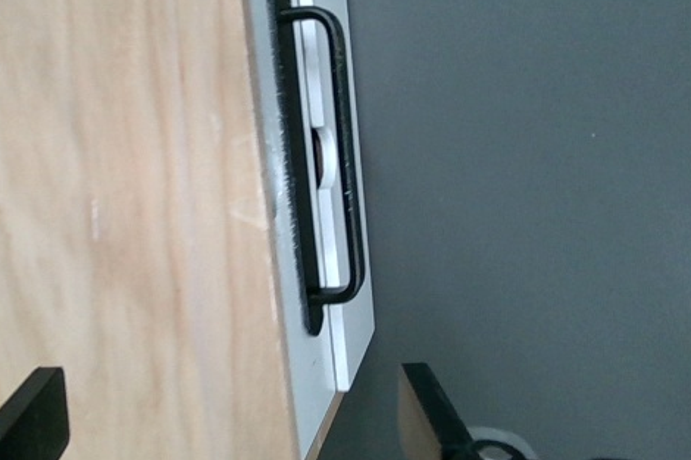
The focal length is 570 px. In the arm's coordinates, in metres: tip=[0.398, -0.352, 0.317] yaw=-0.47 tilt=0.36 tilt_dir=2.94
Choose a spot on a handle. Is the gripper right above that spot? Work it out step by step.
Handle: pixel (319, 297)
Spot straight below the gripper: (353, 245)
Offset right in the image ~ -0.019 m
Offset up in the image ~ -0.032 m
Image right, in the arm's axes = (cos(yaw), sin(yaw)) = (cos(-0.47), sin(-0.47)) = (0.892, -0.453)
Image up, in the arm's axes = (-sin(yaw), cos(yaw)) = (0.453, 0.892)
Move = offset right * image right + offset up * image up = -0.019 * (0.892, -0.453) + (-0.032) * (0.453, 0.892) = (-0.031, -0.020) m
Target = tip + move = (0.398, -0.352) + (-0.031, -0.020) = (0.367, -0.372) m
Length of the move = sqrt((-0.031)**2 + (-0.020)**2) = 0.037 m
Lined up (within 0.02 m)? 0.037 >= 0.02, so no
